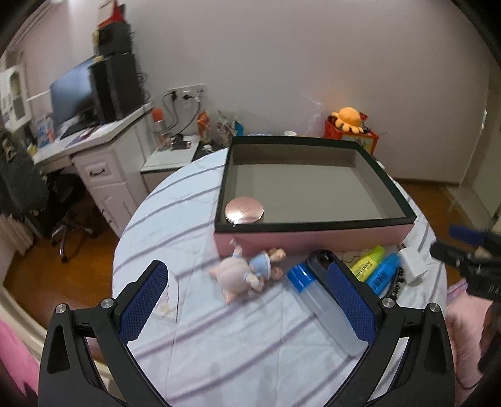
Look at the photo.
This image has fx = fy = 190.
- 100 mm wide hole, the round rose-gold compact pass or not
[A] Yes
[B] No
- [A] Yes
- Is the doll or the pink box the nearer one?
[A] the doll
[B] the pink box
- [A] the doll
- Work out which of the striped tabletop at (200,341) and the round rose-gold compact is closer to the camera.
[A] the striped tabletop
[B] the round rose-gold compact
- [A] the striped tabletop
